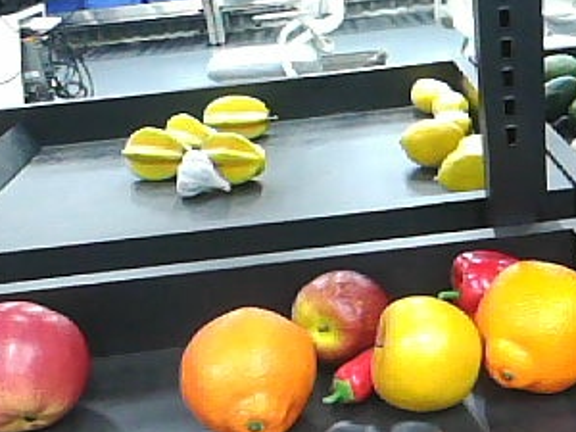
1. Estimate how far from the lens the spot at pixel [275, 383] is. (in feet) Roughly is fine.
2 ft
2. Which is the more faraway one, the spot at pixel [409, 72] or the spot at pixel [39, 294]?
the spot at pixel [409, 72]
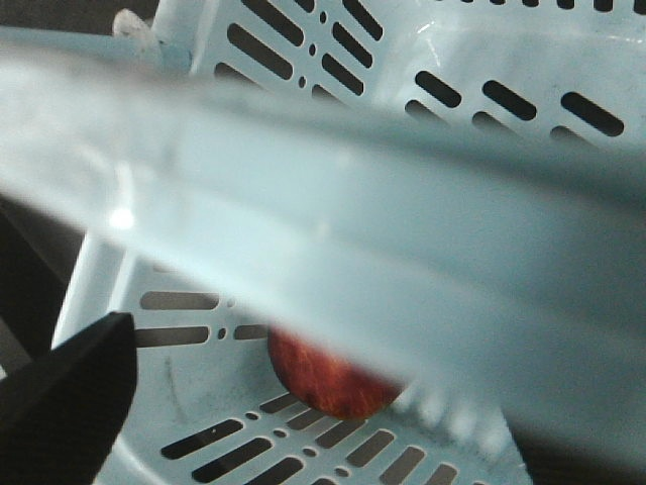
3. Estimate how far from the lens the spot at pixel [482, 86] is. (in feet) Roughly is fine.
1 ft
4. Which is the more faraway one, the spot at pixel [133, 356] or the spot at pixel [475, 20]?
the spot at pixel [475, 20]
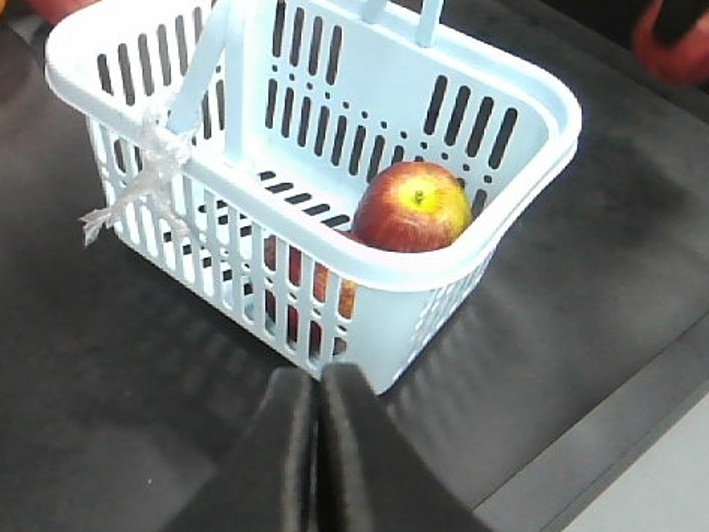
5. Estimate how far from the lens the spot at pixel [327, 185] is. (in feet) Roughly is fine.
2 ft
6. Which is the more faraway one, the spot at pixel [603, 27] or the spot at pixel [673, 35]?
the spot at pixel [603, 27]
